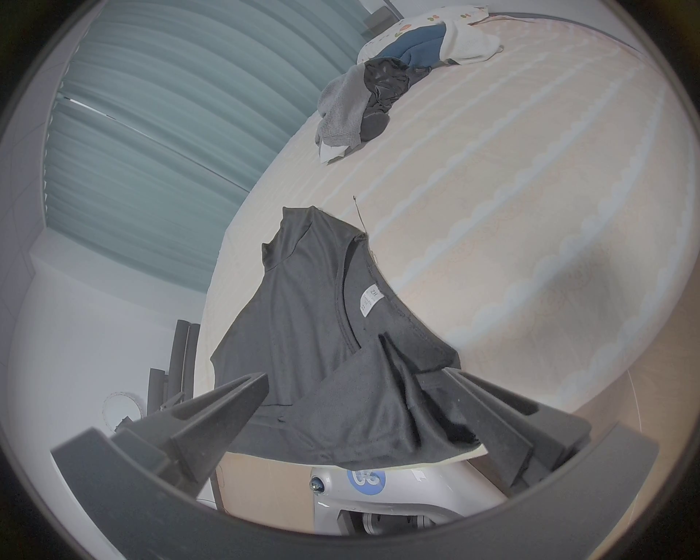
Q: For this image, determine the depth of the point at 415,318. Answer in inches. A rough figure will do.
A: 6 inches
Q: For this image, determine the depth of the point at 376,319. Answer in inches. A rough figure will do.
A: 7 inches
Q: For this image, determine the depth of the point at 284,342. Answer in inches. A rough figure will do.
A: 11 inches
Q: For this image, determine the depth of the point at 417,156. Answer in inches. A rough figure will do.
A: 9 inches
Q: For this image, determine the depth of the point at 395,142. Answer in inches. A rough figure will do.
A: 10 inches
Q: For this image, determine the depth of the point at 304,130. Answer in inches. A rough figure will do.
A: 32 inches
